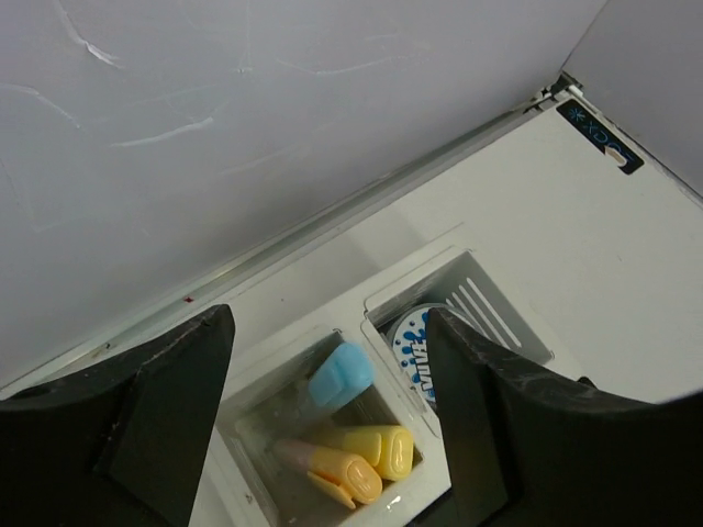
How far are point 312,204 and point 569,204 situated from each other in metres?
0.262

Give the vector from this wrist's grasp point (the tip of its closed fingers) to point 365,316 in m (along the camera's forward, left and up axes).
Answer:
(0.076, -0.017, -0.009)

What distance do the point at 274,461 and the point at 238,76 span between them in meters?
0.244

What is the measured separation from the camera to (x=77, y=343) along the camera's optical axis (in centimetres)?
35.9

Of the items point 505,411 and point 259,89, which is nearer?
point 505,411

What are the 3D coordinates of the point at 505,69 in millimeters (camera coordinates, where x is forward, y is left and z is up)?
(441, -168, 204)

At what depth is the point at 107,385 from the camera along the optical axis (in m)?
0.080

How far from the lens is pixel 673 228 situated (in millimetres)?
440

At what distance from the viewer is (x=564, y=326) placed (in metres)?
0.382

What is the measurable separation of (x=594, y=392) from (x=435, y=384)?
2.55 inches

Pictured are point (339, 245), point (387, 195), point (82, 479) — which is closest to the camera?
point (82, 479)

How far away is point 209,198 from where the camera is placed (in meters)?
0.313

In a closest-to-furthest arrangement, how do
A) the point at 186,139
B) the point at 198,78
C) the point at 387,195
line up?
the point at 198,78
the point at 186,139
the point at 387,195

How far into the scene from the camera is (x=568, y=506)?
61 millimetres

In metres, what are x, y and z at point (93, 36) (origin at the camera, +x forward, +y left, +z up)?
(0.177, 0.104, 0.096)

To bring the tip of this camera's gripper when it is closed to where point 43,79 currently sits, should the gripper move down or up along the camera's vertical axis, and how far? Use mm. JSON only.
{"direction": "up", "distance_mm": 96}

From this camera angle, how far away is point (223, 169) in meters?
0.297

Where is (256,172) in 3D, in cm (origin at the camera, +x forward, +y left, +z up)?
(32.3, 6.5, 7.1)

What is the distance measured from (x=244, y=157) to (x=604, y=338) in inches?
13.48

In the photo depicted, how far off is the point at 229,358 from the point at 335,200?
0.315 meters

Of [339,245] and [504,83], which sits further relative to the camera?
[504,83]

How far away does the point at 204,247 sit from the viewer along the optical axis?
1.195 ft

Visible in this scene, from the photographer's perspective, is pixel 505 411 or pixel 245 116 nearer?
pixel 505 411

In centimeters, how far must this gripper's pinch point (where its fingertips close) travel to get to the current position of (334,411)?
9.3

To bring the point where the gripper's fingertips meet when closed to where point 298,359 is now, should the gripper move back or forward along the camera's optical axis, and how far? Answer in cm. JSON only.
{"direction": "forward", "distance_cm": 7.2}

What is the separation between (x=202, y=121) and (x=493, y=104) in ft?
1.202

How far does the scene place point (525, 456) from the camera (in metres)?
0.068
